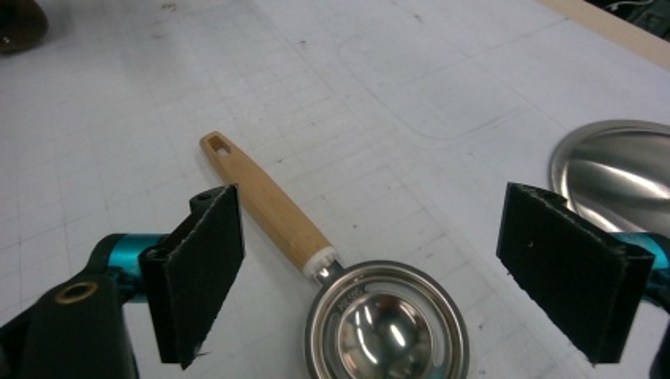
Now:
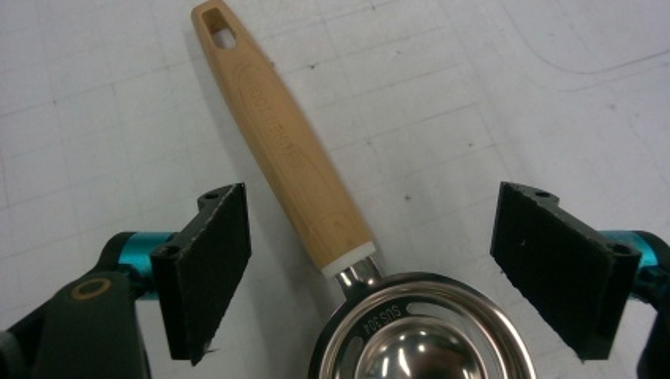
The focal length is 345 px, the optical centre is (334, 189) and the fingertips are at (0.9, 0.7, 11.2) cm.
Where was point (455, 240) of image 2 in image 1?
[392, 247]
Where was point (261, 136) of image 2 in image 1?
[252, 197]
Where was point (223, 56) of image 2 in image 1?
[223, 159]
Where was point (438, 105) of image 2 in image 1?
[363, 169]
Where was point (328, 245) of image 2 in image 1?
[304, 250]
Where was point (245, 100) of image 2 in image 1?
[240, 180]
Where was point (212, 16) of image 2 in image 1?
[213, 141]
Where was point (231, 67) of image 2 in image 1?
[229, 164]
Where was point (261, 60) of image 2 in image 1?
[248, 159]
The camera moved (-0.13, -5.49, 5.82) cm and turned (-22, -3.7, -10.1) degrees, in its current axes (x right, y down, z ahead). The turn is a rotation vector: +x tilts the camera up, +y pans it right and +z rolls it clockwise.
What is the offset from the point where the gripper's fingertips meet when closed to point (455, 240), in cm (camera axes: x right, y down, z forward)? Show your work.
In image 1: (392, 247)
Lens distortion: small
Corrected for the turn = (392, 247) rotated by (22, 3.7, 10.1) degrees = (416, 125)
Disparity in y = 125 − 240 = -115 px
Pixels from centre = 125 − 189 = -64 px
Depth = (focal length × move down − pixels from centre × move ahead) ÷ disparity = (345 × (-5.49) − (-64) × 5.82) ÷ (-115) = (-1894.05 − (-372.48)) ÷ (-115) = -1521.57 ÷ (-115) = 13.2 cm
Right of the camera = (x − centre x) × depth ÷ focal length = (455 − 334) × 13.2 ÷ 345 = 4.6 cm
Down from the camera = (y − centre y) × depth ÷ focal length = (240 − 189) × 13.2 ÷ 345 = 2.0 cm
From the fingertips = (right, down, depth) − fingertips = (4.6, 2.0, 13.2) − (0.9, 0.7, 11.2) = (3.7, 1.3, 2.0) cm
Between the fingers? no
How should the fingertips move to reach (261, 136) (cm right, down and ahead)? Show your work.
In image 1: (252, 197)
Lens distortion: small
Corrected for the turn = (252, 197) rotated by (22, 3.7, 10.1) degrees = (282, 46)
Disparity in y = 46 − 136 = -90 px
Pixels from centre = 46 − 189 = -143 px
Depth = (focal length × move down − pixels from centre × move ahead) ÷ disparity = (345 × (-5.49) − (-143) × 5.82) ÷ (-90) = (-1894.05 − (-832.26)) ÷ (-90) = -1061.79 ÷ (-90) = 11.8 cm
Right of the camera = (x − centre x) × depth ÷ focal length = (261 − 334) × 11.8 ÷ 345 = -2.5 cm
Down from the camera = (y − centre y) × depth ÷ focal length = (136 − 189) × 11.8 ÷ 345 = -1.8 cm
From the fingertips = (right, down, depth) − fingertips = (-2.5, -1.8, 11.8) − (0.9, 0.7, 11.2) = (-3.4, -2.5, 0.6) cm
Between the fingers? no
